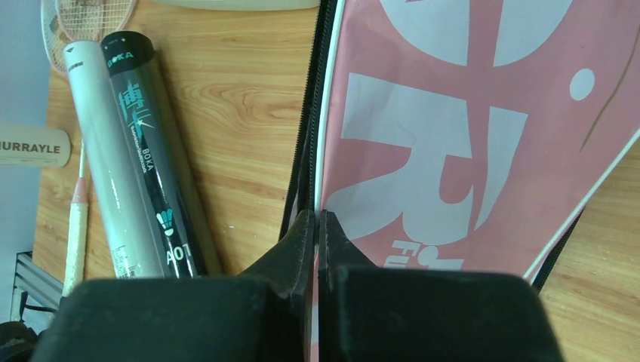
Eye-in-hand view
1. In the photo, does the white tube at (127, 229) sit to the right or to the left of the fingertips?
left
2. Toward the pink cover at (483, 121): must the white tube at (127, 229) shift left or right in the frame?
right
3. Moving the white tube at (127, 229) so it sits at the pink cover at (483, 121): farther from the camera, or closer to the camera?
closer
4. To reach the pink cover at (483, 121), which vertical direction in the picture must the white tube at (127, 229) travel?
up
